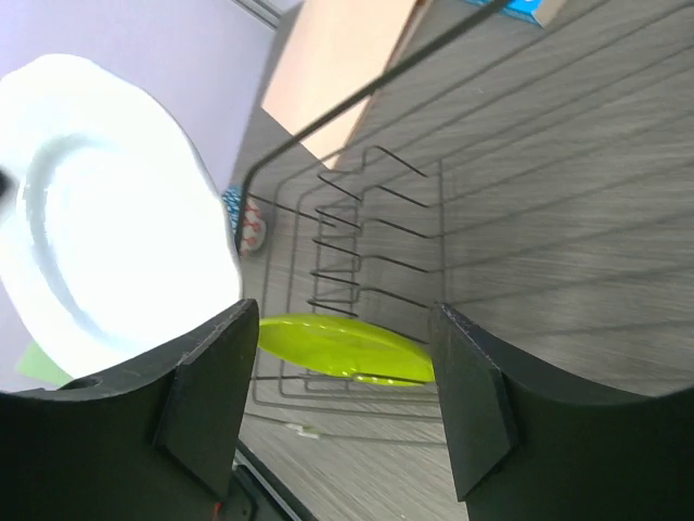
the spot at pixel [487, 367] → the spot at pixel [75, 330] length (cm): 19.0
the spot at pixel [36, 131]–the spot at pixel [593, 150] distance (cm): 32.9
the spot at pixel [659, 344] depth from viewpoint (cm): 24.5
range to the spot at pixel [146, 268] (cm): 17.5
